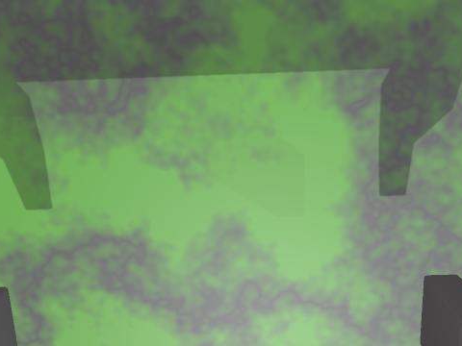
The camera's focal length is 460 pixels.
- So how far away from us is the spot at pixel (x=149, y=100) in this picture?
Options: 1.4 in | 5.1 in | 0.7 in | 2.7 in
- 5.1 in
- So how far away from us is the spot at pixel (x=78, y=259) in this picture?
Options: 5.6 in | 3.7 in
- 5.6 in
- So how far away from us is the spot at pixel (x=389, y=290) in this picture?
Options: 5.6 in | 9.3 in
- 5.6 in
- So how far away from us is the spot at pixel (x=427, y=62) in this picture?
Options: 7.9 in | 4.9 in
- 4.9 in
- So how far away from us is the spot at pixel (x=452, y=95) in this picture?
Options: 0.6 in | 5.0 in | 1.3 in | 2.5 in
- 5.0 in
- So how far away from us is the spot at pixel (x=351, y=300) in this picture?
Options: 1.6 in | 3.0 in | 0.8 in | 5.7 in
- 5.7 in
